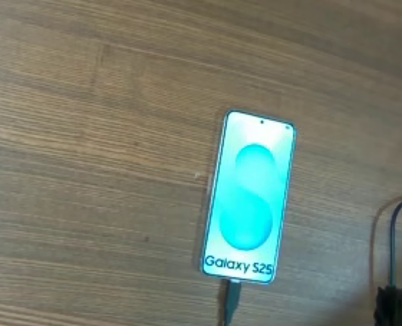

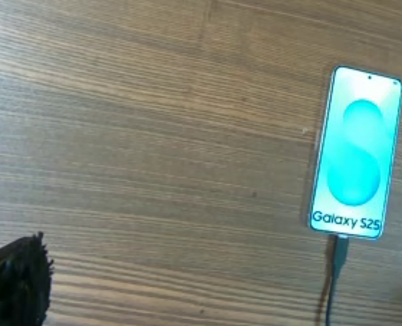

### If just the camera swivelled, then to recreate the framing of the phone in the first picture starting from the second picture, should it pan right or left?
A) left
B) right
B

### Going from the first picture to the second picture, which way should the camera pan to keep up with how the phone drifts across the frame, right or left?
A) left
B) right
B

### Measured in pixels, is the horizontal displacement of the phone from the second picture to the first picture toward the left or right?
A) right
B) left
B

